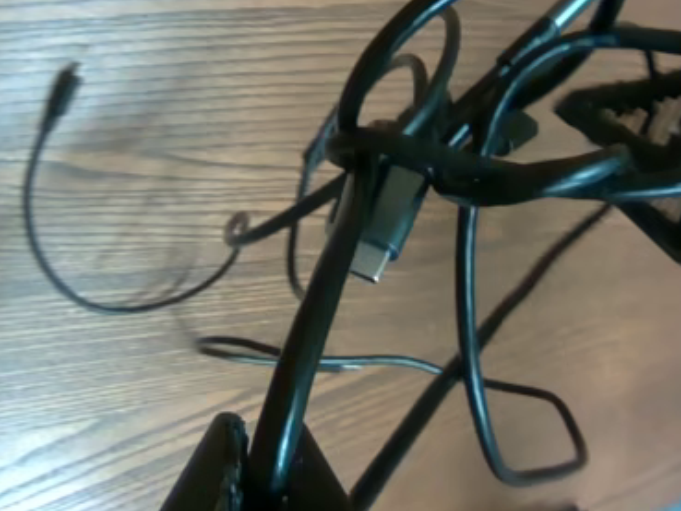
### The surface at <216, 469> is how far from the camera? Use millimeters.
73 mm

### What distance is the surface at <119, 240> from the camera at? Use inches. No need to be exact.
14 in

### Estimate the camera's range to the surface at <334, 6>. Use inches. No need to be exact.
16 in

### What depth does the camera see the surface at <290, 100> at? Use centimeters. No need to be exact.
40 cm

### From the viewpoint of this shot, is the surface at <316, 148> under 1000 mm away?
yes

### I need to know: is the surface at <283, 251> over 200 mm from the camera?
yes

